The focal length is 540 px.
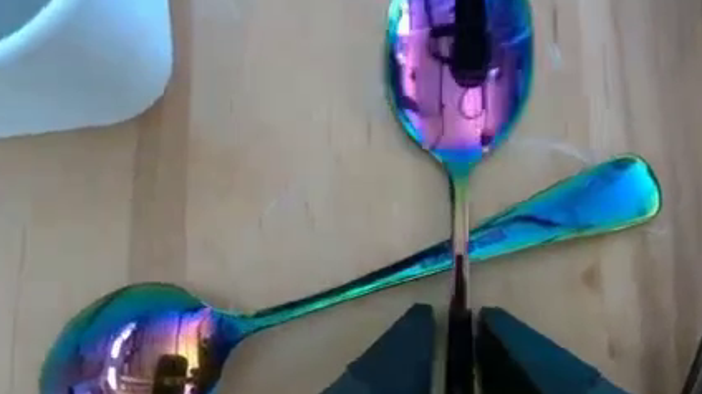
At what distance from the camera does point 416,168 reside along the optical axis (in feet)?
0.376

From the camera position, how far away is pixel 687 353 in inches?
4.01

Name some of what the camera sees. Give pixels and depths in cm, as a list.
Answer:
- glossy rainbow spoon (456, 62): 11.2 cm

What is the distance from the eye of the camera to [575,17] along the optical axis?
12.0 centimetres

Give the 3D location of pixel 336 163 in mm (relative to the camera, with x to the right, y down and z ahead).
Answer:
(-3, -7, 117)

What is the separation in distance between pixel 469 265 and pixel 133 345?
0.068 metres

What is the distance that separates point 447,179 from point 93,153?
7.7cm

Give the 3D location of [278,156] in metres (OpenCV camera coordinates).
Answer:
(-0.015, -0.008, 0.119)

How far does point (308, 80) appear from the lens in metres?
0.122

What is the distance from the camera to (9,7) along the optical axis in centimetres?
12.6

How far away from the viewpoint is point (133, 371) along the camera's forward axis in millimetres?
105

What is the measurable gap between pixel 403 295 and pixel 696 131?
0.242 ft

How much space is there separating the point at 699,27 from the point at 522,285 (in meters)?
0.072

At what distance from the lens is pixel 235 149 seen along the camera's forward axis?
120mm

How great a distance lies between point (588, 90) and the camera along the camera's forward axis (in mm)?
116
